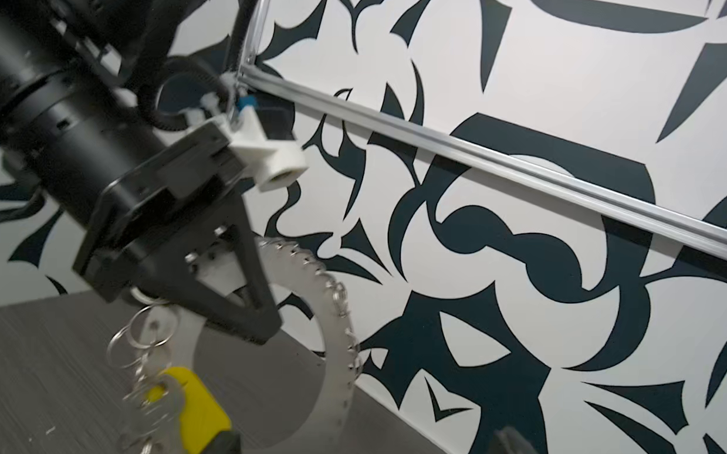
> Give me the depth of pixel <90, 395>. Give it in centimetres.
About 48.4 cm.
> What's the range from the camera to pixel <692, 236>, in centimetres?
Around 45.2 cm.
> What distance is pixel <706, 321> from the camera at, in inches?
I'd say 18.6 in.
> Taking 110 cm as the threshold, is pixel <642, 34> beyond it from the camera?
no
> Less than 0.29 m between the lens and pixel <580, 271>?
no
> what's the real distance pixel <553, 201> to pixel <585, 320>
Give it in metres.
It comes to 0.159 m.
